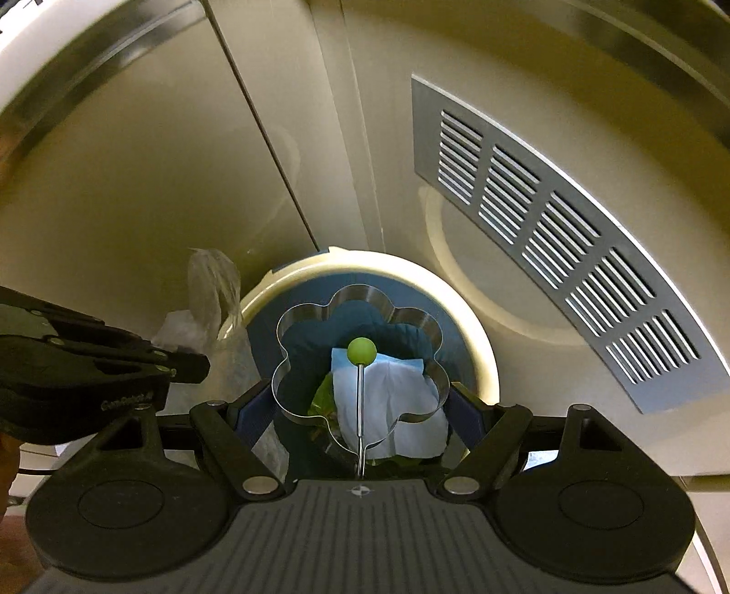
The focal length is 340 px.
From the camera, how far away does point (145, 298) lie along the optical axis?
0.279m

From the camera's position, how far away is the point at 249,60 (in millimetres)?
182

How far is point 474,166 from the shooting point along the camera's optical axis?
166 millimetres

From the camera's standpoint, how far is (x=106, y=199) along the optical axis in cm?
18.7

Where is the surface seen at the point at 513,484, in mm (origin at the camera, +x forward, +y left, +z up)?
(55, -29, -34)

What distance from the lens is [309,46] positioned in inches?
7.73

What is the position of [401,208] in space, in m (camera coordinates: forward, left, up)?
(0.294, -0.034, 0.087)

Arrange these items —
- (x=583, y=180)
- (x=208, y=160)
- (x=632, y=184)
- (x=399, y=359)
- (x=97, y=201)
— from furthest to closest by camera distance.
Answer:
(x=399, y=359) > (x=208, y=160) > (x=97, y=201) > (x=583, y=180) > (x=632, y=184)

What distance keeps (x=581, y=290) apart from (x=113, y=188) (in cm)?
30.1

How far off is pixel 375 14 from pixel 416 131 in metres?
0.079

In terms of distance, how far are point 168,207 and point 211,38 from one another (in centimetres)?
13.5

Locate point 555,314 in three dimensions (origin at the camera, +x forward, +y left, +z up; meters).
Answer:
(0.185, -0.117, -0.004)

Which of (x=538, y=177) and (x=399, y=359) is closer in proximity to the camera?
(x=538, y=177)

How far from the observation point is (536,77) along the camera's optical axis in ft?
0.308

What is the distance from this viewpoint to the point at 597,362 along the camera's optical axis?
168 mm

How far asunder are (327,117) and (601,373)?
0.284 m

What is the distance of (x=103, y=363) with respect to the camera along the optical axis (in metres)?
0.101

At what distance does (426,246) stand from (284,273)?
13.5 centimetres

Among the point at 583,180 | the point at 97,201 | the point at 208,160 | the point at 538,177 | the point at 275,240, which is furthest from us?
the point at 275,240

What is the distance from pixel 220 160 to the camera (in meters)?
0.233

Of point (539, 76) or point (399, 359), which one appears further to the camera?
point (399, 359)

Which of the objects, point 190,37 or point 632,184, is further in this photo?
point 190,37

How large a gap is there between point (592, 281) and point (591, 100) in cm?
8.8
